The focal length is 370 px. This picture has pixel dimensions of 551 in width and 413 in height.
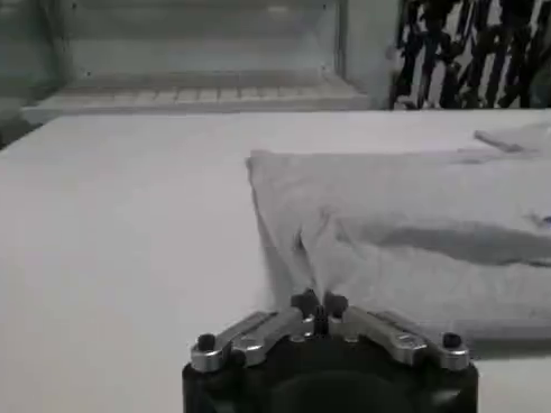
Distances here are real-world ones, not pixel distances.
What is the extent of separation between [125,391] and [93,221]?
0.200m

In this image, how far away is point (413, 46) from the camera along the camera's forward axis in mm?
1195

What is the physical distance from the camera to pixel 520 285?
24.7cm

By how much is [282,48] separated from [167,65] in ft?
1.301

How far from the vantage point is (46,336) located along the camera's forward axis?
0.782 feet

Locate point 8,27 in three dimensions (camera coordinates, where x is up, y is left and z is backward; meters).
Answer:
(0.451, 0.671, -0.971)

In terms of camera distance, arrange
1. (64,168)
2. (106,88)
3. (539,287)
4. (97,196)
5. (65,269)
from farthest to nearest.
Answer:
(106,88) → (64,168) → (97,196) → (65,269) → (539,287)

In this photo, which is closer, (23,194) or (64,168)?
(23,194)

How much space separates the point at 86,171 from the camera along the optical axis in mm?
461

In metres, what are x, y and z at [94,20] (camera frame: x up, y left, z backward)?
(0.587, 0.570, -1.203)

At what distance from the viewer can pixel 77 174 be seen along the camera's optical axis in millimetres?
451

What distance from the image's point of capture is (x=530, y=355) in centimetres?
21.1

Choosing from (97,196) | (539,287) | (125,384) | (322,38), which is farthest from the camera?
(322,38)

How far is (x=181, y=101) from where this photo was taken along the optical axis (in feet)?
3.290

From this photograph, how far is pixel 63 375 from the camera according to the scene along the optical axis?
21.3cm

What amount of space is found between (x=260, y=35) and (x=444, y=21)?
589 millimetres

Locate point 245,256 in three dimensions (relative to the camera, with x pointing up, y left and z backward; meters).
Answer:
(-0.041, 0.024, -0.307)

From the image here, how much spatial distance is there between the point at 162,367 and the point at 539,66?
162.5cm

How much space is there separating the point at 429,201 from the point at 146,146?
384 millimetres

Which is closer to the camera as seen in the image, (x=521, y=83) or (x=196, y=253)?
(x=196, y=253)

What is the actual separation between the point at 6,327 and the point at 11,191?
223 mm

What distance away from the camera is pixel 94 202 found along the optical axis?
39.0cm

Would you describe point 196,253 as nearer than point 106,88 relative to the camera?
Yes
